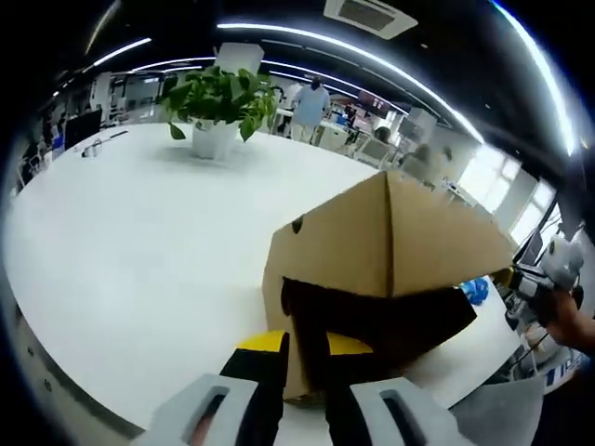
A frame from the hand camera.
Judging by eye, the point at [400, 145] is 294.4 cm from the camera.
Of the point at [324, 270] and the point at [164, 159], the one nearer the lens is the point at [324, 270].
In camera coordinates, the white table at [139, 259] has a depth of 20.9 cm.
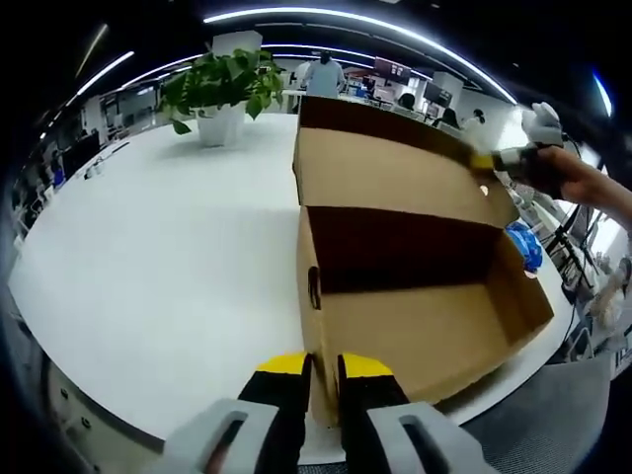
Judging by eye, the point at [391, 355] is 16.5 cm from the camera.
Of the open cardboard shoe box at [415, 326] and the point at [443, 101], the one nearer the lens is the open cardboard shoe box at [415, 326].
In camera coordinates, the point at [451, 179] has a depth of 23.9 cm.
